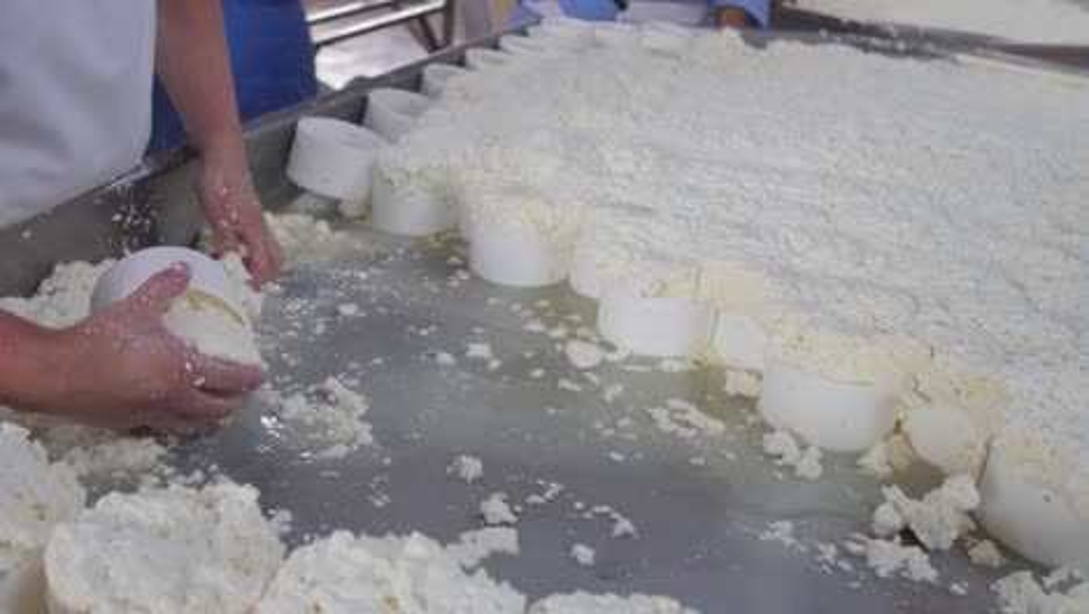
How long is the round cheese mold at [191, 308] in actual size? 12.0 cm
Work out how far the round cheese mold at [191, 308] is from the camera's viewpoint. 115.6 cm
